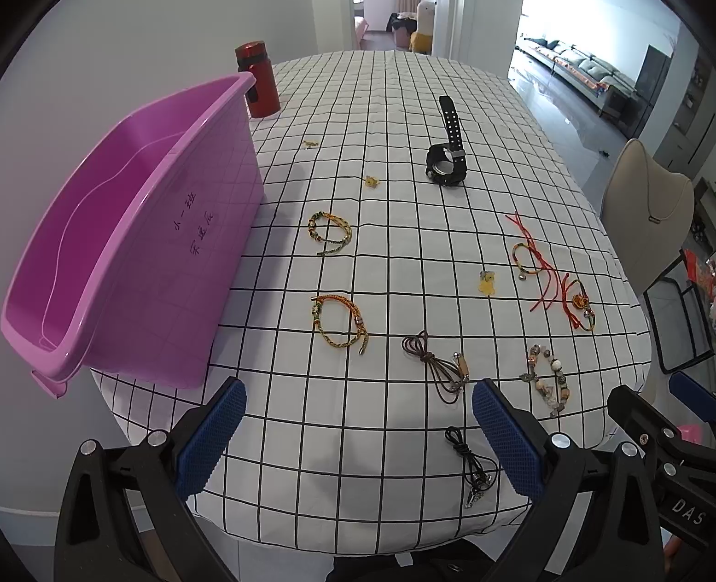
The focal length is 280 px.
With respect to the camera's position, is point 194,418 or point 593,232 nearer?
point 194,418

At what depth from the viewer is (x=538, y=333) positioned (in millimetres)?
276

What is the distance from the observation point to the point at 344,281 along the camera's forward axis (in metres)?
0.315

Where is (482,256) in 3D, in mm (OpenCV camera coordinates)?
(154, -44, 326)

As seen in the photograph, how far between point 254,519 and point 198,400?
0.459 ft

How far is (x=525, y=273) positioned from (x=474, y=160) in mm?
228

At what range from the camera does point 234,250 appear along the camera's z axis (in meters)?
0.309

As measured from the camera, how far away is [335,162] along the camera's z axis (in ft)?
1.371

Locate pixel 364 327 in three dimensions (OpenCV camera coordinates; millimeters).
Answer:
(7, 37, 289)

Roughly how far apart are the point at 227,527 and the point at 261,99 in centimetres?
73.0

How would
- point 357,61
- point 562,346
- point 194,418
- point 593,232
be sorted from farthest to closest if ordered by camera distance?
1. point 357,61
2. point 593,232
3. point 562,346
4. point 194,418

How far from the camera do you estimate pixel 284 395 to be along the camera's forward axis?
258 millimetres

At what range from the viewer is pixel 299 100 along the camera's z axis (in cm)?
55.6

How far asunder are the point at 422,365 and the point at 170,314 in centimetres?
23.6

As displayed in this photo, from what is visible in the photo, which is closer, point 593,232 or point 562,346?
point 562,346

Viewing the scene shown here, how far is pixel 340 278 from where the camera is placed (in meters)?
0.316

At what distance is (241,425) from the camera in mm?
243

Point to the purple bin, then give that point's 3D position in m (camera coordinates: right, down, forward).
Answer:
(130, 213), at (-0.141, -0.050, 0.129)
